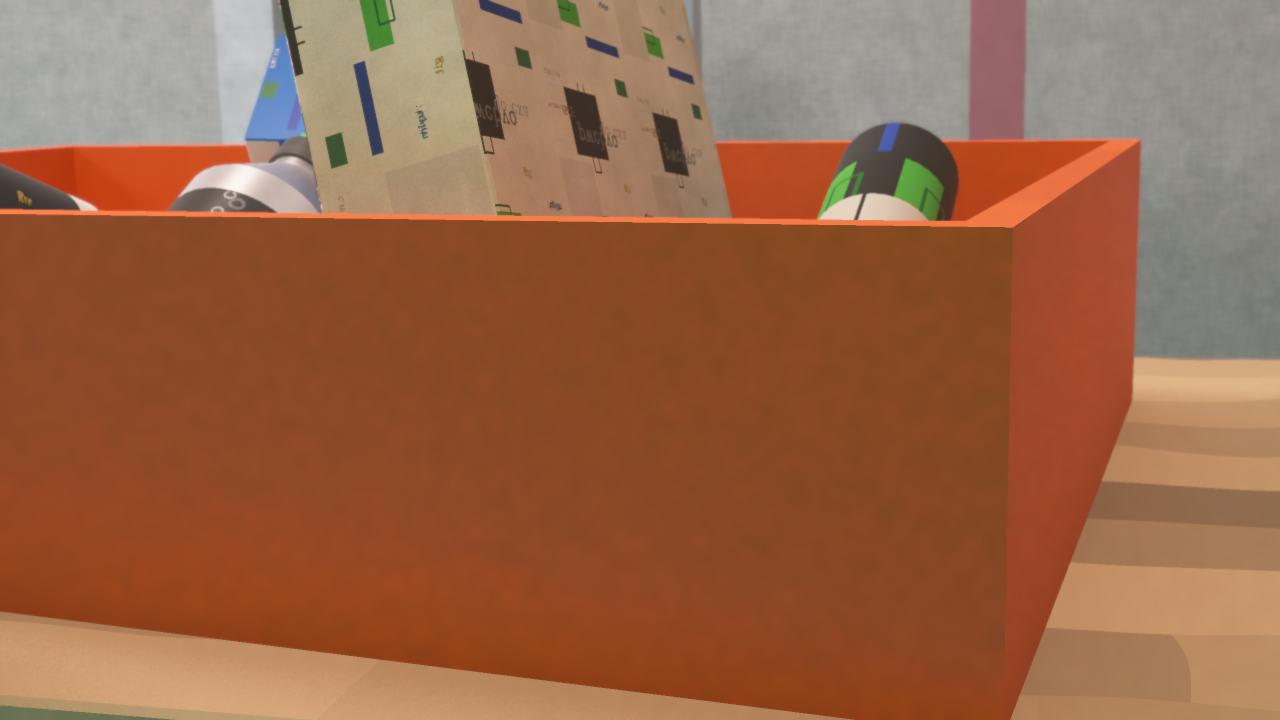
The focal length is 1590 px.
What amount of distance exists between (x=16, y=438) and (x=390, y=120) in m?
0.14

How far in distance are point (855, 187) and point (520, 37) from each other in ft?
0.59

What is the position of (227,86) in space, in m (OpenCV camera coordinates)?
(-0.692, -0.459, 2.673)

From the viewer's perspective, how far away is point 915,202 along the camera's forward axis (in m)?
0.63

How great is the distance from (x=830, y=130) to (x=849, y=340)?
11.419 feet

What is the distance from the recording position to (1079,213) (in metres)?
0.48

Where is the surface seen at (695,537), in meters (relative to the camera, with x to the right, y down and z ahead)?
(0.014, 0.044, 0.393)

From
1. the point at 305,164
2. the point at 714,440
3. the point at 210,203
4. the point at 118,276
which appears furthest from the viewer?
the point at 305,164

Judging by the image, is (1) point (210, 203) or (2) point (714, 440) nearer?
(2) point (714, 440)

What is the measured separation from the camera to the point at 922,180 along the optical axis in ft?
2.12

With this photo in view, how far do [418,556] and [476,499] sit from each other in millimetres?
25

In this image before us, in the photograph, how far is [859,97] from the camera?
3760 millimetres

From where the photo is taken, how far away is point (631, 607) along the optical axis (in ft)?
1.32

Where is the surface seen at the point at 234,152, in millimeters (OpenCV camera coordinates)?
(-224, -114, 878)

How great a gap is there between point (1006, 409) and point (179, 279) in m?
0.22

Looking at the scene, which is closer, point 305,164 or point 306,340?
point 306,340

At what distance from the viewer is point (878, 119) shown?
3763mm

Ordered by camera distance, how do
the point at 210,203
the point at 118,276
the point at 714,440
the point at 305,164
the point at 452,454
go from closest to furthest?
the point at 714,440, the point at 452,454, the point at 118,276, the point at 210,203, the point at 305,164

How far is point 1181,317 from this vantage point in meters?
3.74

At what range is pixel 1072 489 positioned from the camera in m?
0.50

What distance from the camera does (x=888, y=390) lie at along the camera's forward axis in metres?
0.37

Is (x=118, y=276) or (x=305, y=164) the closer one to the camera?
(x=118, y=276)

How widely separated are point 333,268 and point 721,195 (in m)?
0.27
